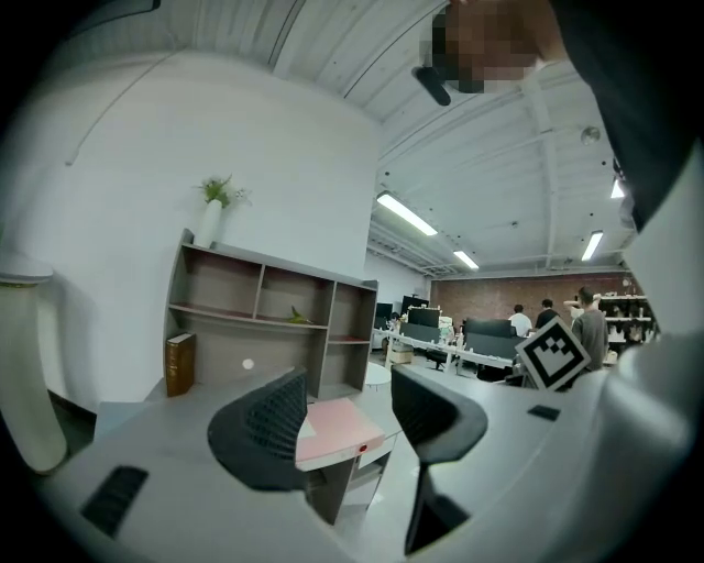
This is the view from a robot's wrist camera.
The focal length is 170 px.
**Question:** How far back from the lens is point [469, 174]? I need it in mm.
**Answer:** Around 1494 mm.

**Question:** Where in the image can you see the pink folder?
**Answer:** [336, 427]

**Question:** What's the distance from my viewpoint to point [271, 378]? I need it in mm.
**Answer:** Around 83 mm.

